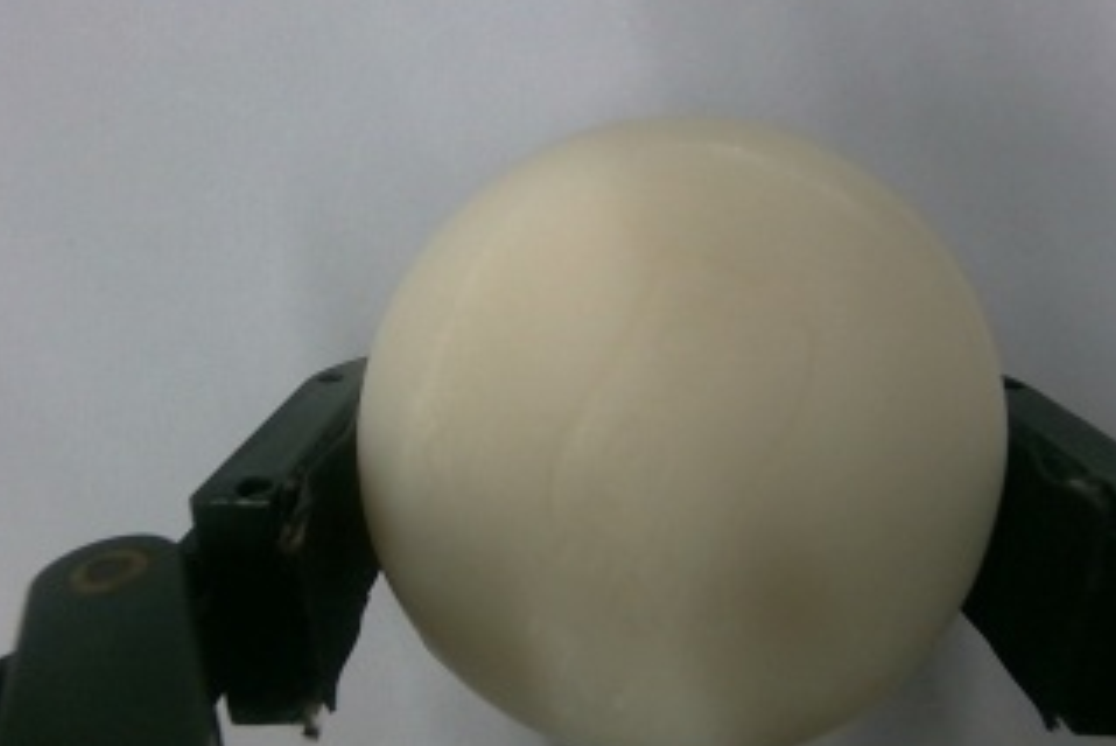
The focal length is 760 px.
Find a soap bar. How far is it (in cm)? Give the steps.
Position in the image: (680, 415)
Edges: (362, 443), (1002, 443)
Span in the image = 1002 − 362 = 640 px
Real span ≈ 5.6 cm
Distance = focal length × real span / span in the image = 760 × 5.6 / 640 = 6.7 cm
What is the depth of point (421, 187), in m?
0.108
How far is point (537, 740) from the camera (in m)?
0.112
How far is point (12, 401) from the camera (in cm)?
11.2
